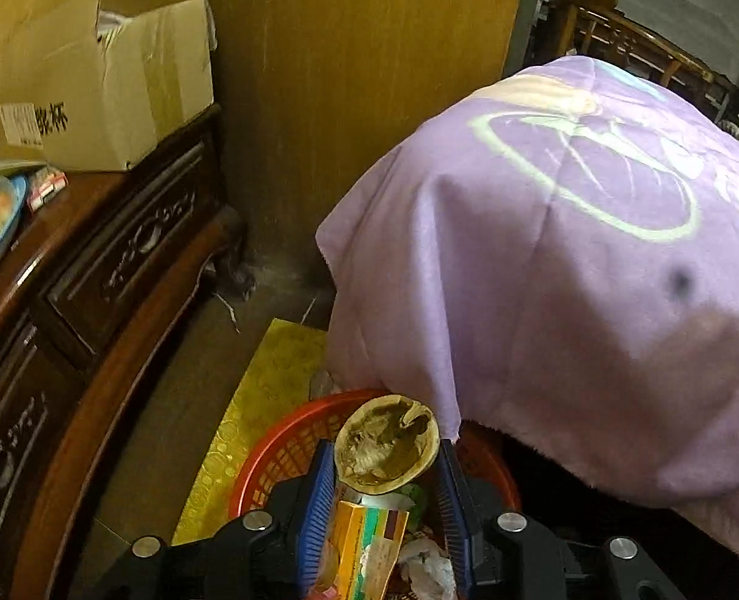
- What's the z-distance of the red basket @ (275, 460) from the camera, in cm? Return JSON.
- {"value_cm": 26.7}
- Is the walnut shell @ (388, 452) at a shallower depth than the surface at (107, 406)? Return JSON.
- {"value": true}
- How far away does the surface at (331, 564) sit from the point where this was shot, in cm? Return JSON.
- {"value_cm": 25.5}
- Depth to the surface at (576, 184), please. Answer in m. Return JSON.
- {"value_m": 0.173}
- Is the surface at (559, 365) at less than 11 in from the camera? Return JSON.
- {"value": true}
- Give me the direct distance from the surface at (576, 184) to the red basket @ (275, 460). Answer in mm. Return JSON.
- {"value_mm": 279}
